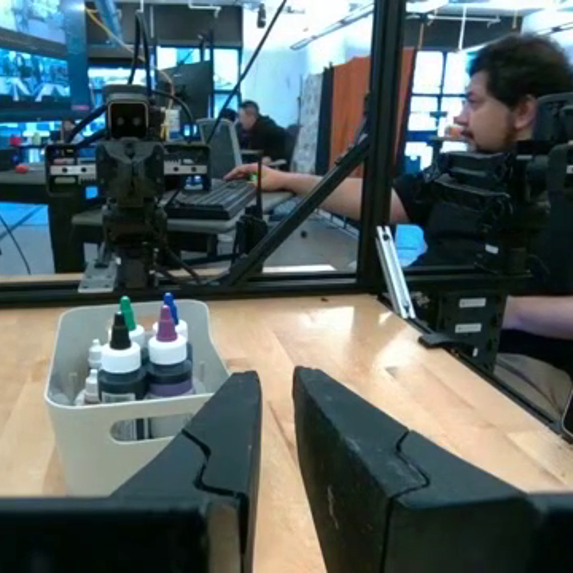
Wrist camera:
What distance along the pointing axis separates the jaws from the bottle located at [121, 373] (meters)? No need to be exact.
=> 0.23 meters
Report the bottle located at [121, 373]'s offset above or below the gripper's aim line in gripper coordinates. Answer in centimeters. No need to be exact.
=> 13 centimeters down
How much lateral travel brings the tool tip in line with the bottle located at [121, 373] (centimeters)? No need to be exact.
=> 8 centimeters left
